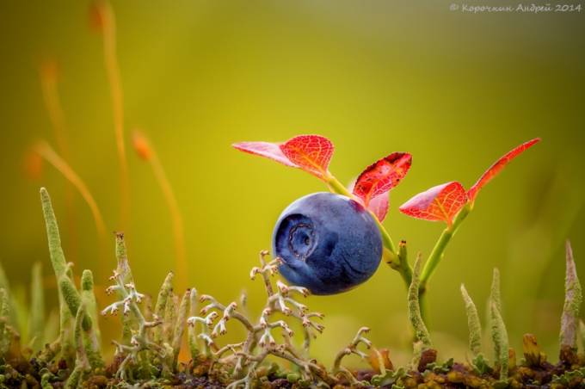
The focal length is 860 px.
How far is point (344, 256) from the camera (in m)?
0.06
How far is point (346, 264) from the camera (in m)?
0.06
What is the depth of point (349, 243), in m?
0.06
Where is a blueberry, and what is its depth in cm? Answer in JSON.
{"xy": [327, 243], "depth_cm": 6.0}
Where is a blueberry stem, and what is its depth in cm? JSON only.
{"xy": [441, 246], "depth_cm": 6.3}
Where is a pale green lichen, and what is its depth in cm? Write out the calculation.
Pixel: (59, 274)
Endpoints: (44, 188), (71, 361)
Size in the image = √((71 − 44)² + (361 − 188)²) = 175 px
Real size ≈ 1.3 cm
Distance from the camera = focal length × real size / size in the image = 860 × 1.3 / 175 = 6.4 cm
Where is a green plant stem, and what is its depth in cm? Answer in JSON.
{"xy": [384, 232], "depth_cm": 6.4}
